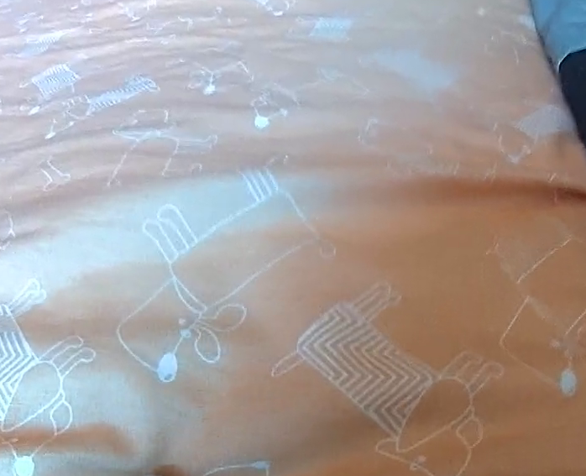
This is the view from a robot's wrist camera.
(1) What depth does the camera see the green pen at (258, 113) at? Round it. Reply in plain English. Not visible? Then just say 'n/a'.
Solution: n/a
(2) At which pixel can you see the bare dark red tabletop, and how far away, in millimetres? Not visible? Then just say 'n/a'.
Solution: n/a
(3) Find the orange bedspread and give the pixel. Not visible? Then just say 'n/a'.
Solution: (238, 197)
